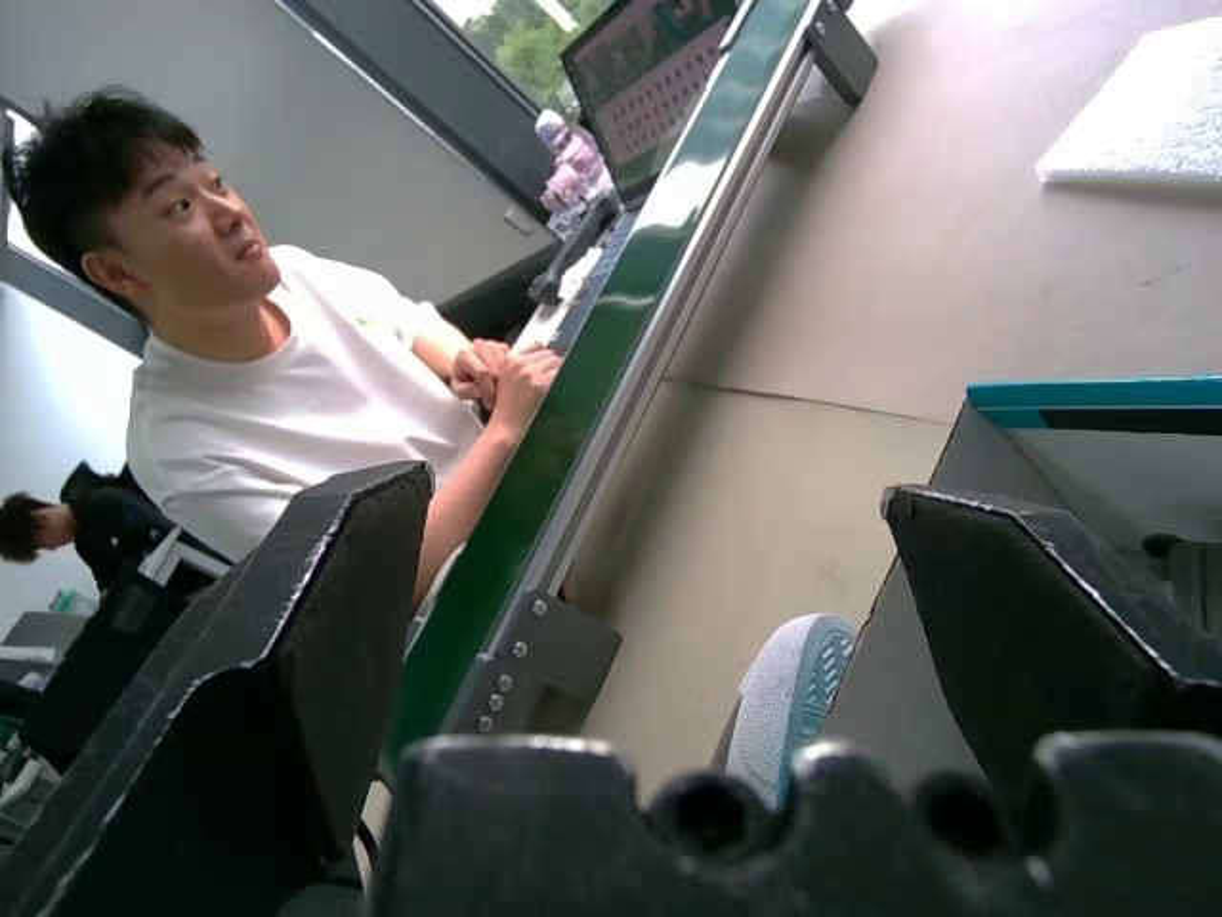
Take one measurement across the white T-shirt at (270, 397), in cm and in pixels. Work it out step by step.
Physical size ≈ 33.7 cm
Edge pixels: (128, 449), (409, 348)
Size in pixels = √((409 − 128)² + (449 − 348)²) = 299 px
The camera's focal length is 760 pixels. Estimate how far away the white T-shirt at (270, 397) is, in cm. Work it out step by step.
Depth = focal length × physical size ÷ size in pixels = 760 × 33.7 ÷ 299 = 85.7 cm
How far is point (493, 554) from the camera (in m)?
0.408
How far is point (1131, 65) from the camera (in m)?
0.347
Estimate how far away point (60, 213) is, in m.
0.749
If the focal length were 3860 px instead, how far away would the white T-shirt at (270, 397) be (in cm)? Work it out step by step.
Depth = focal length × physical size ÷ size in pixels = 3860 × 33.7 ÷ 299 = 435.1 cm
